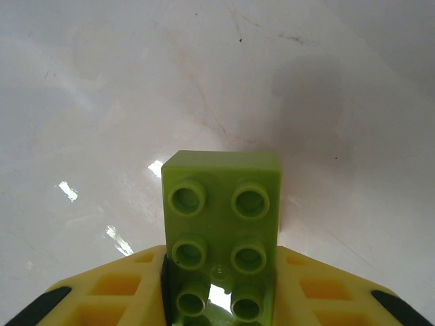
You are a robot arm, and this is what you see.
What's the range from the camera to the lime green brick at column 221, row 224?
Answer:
Approximately 7.5 cm.
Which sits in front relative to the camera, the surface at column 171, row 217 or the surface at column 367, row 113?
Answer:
The surface at column 171, row 217 is closer to the camera.
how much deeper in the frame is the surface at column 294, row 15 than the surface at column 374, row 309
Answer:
Depth difference is 5.0 cm.
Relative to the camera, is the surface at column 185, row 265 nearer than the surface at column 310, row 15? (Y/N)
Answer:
Y.
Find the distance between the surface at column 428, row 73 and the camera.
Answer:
Roughly 9.9 cm.
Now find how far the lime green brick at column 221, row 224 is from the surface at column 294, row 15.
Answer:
~8.8 cm
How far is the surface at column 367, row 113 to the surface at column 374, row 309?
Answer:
I'd say 7.8 cm.
